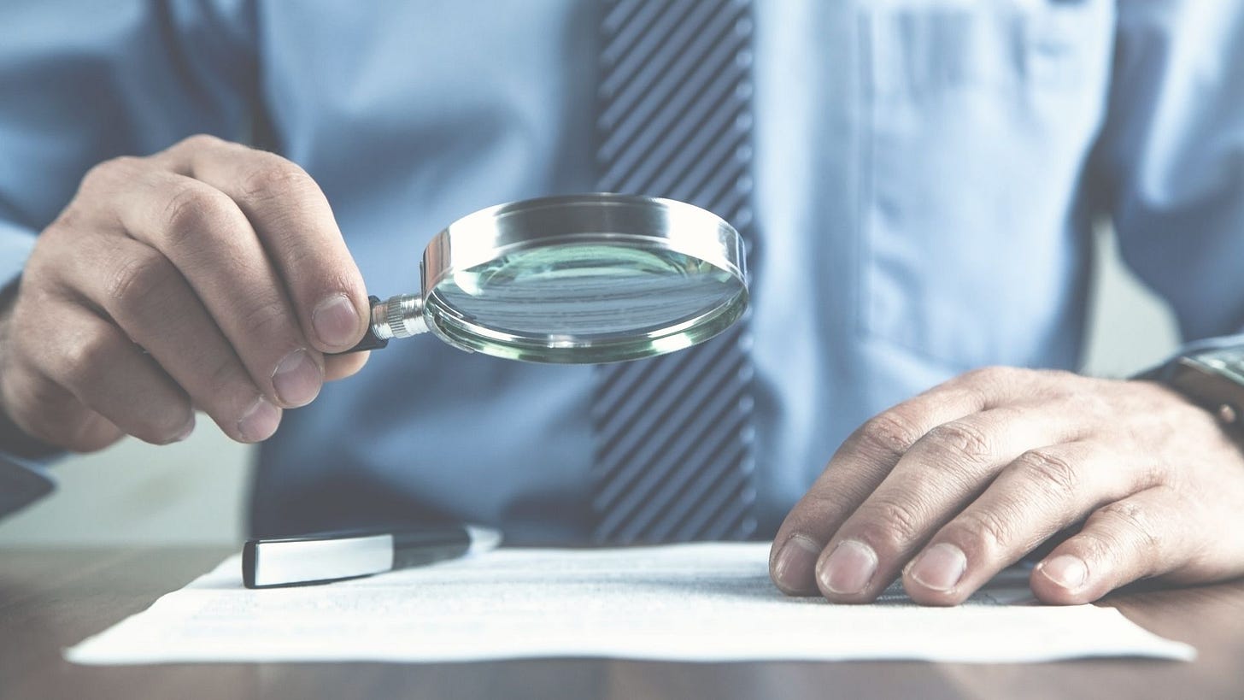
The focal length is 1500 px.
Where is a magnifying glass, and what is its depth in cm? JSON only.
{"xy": [573, 280], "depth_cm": 31.9}
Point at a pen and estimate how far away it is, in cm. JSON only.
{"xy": [356, 553], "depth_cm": 35.1}
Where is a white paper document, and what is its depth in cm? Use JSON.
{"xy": [597, 613], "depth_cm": 29.4}
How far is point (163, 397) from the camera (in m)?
0.36
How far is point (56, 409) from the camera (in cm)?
40.1
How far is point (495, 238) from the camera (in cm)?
29.5
